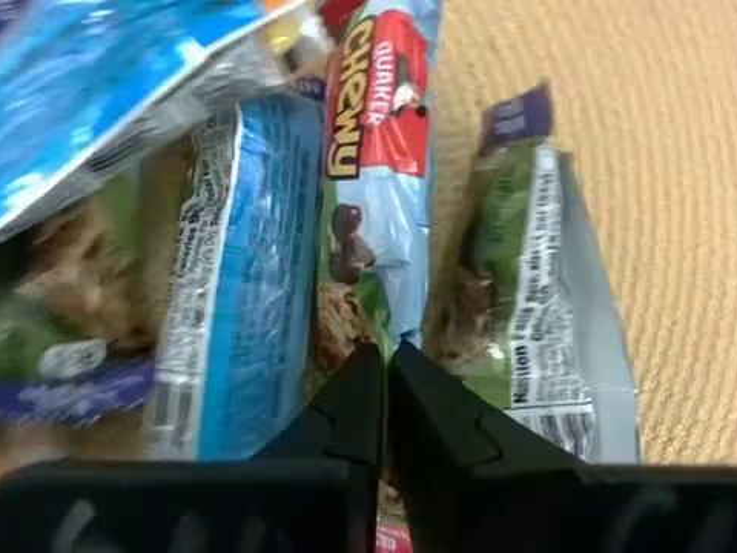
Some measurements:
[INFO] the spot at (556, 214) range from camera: 4.6 inches
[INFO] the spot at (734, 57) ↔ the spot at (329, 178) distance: 6.1 inches
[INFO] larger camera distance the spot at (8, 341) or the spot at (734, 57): the spot at (734, 57)
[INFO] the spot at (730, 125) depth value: 6.6 inches
